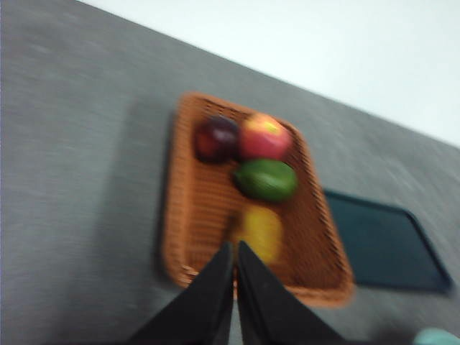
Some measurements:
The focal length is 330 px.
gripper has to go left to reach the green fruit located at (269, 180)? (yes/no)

No

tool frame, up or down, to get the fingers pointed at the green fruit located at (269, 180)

Down

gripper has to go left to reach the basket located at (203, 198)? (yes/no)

Yes

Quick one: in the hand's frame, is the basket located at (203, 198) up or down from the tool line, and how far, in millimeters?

Down: 95mm

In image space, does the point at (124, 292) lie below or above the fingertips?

Below

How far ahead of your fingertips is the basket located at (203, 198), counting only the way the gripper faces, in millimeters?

253mm

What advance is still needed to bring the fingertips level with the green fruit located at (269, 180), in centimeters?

26.5cm

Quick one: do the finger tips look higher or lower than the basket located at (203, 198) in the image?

Lower

